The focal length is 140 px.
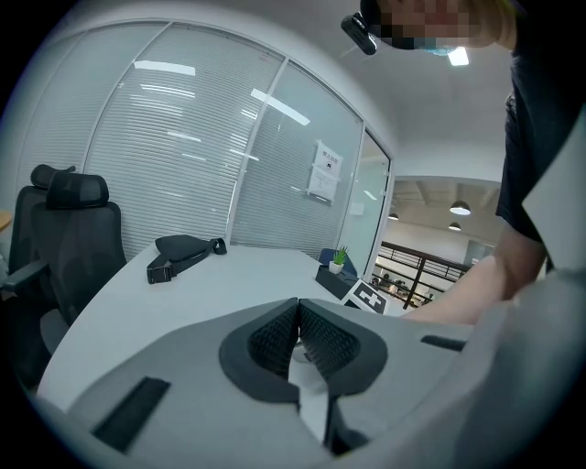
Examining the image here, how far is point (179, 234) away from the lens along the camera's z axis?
68.1 centimetres

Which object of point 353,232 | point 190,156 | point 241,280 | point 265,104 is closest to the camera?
point 241,280

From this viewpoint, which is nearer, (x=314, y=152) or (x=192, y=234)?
(x=192, y=234)

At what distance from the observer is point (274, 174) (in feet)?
3.031

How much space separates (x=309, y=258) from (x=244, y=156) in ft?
2.670

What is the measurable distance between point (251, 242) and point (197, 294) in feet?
2.050

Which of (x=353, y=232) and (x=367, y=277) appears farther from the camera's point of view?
(x=367, y=277)

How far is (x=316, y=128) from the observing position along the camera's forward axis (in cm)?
99.9

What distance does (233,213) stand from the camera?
82.7cm

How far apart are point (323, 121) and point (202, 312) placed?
4.844 feet

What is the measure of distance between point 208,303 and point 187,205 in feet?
2.089

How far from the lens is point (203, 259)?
547mm

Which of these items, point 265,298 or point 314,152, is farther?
point 314,152

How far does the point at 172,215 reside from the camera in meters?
0.641

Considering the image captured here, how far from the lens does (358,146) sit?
1.297 m

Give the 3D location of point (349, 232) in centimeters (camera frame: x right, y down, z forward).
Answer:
(63.2, -0.5, 154.3)

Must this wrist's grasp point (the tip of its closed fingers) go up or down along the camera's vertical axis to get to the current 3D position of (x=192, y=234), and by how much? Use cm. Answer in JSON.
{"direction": "up", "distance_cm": 3.9}

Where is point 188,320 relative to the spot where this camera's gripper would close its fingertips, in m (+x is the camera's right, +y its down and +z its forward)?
(-0.250, 0.145, 0.127)

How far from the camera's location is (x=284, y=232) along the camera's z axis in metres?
1.065

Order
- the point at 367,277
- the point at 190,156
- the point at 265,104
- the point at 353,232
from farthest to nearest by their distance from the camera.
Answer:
the point at 367,277 > the point at 353,232 > the point at 265,104 > the point at 190,156

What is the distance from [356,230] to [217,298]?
162.7 cm

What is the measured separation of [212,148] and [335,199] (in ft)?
3.508

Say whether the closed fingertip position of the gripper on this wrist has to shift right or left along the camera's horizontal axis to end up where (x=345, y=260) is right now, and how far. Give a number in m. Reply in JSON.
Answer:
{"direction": "right", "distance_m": 0.433}

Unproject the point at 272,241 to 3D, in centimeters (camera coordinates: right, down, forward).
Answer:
(-16.8, 6.6, 102.7)

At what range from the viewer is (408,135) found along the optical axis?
5.360 feet

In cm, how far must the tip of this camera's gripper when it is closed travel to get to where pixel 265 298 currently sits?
35.8

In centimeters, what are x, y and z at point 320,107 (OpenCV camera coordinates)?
(23.2, -111.4, 97.2)
